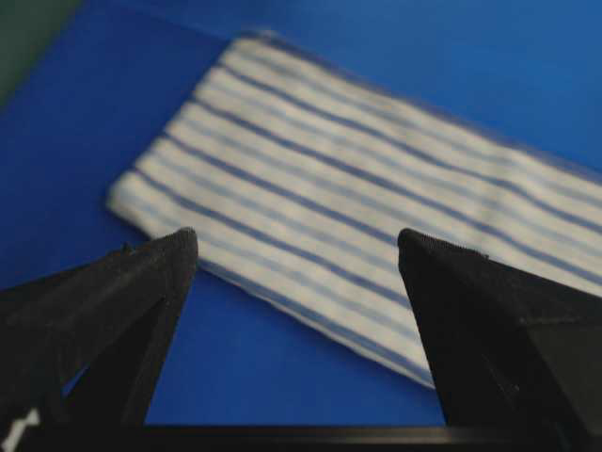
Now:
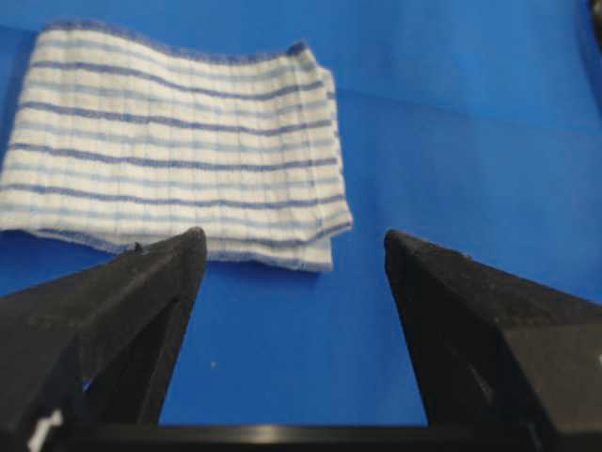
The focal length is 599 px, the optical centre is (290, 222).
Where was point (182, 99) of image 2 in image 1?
out of view
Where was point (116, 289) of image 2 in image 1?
on the gripper
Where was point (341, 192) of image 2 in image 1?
out of view
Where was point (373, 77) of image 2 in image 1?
out of view
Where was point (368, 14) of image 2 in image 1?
out of view
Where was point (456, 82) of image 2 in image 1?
out of view
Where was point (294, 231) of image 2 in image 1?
out of view
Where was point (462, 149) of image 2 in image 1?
out of view
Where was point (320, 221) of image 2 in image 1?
out of view
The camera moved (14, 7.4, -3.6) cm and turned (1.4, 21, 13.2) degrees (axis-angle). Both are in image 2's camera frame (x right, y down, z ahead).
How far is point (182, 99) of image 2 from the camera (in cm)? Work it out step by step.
In image 1: out of view, so can't triangulate
Depth ≈ 35.0 cm
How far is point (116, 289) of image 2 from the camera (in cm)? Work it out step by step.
In image 1: it moves with the camera, so can't triangulate
Depth ≈ 11.1 cm
